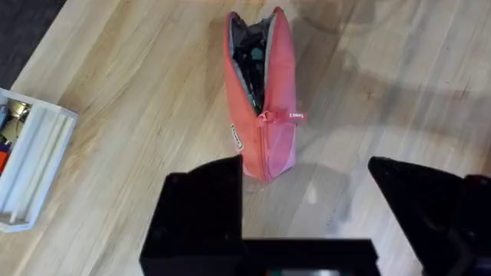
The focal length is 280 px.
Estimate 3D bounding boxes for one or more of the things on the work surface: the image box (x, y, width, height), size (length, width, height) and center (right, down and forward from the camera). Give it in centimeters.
1. pink pencil case: [223, 7, 81, 174]; [22.2, 9.2, 9.6]; [2.2, -5.8, 38.5] cm

